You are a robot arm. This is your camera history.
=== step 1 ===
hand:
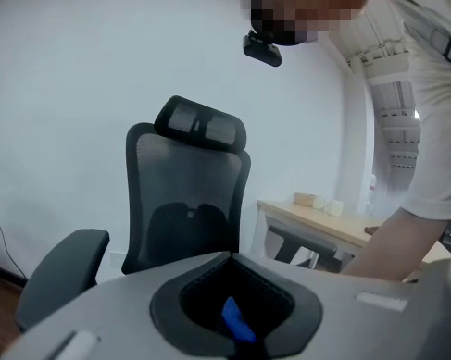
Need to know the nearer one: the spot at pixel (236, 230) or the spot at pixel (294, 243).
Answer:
spot at pixel (294, 243)
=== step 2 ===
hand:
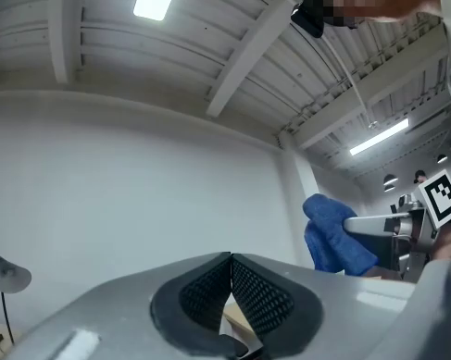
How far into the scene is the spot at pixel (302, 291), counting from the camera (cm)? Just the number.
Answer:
5.0
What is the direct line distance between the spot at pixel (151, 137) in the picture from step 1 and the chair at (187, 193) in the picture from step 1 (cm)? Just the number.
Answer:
21.9
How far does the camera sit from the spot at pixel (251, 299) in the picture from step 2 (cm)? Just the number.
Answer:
7.4
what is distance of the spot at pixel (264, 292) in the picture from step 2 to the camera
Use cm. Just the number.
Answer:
6.4
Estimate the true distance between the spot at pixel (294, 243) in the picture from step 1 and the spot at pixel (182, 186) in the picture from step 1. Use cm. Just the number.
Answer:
41.8
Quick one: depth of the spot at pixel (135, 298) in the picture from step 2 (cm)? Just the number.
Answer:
4.5
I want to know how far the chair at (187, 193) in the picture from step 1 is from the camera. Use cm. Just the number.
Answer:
47.1
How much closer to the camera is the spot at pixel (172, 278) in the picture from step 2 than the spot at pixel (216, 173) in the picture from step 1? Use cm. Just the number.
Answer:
45.8
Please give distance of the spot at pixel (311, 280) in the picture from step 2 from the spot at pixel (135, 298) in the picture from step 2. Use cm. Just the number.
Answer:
9.0
